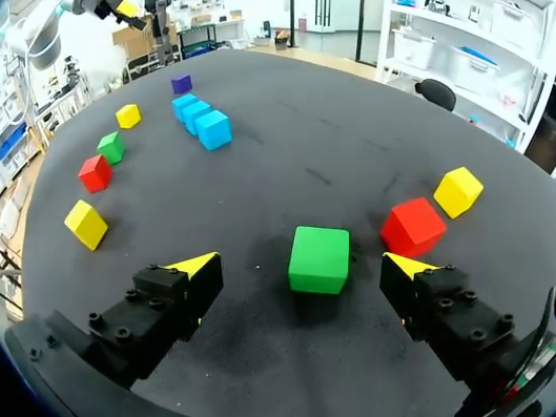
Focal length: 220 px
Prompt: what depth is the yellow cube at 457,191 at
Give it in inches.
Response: 6.0 in

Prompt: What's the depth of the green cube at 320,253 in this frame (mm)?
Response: 111 mm

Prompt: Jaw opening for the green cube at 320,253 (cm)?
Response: 2.9 cm

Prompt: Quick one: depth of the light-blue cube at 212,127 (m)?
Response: 0.210 m

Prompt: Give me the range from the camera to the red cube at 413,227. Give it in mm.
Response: 123 mm

